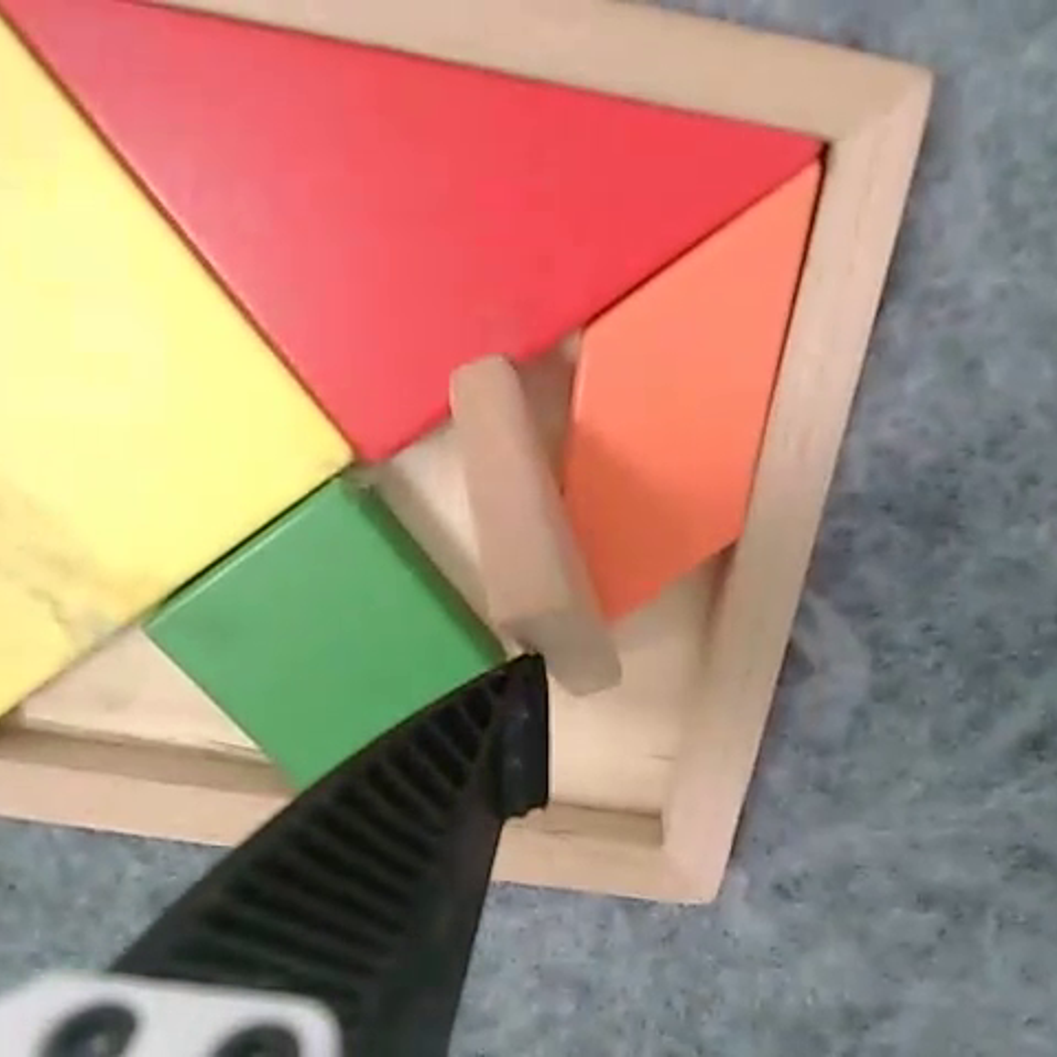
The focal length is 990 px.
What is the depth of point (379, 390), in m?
0.126
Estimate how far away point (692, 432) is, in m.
0.129
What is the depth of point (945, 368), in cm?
13.8
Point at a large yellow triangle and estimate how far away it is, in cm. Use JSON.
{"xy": [95, 375], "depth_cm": 12.4}
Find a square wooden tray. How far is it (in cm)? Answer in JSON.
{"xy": [855, 331], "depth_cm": 12.6}
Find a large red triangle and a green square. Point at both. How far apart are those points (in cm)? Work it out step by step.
Large red triangle: at (417, 221), depth ≈ 11.9 cm
Green square: at (329, 628), depth ≈ 13.7 cm
Offset across the image ≈ 5.3 cm
Depth offset = 13.7 - 11.9 = 1.8 cm
Straight-line distance = √(offset across the image² + depth offset²) = √(5.3² + 1.8²) = 5.6 cm
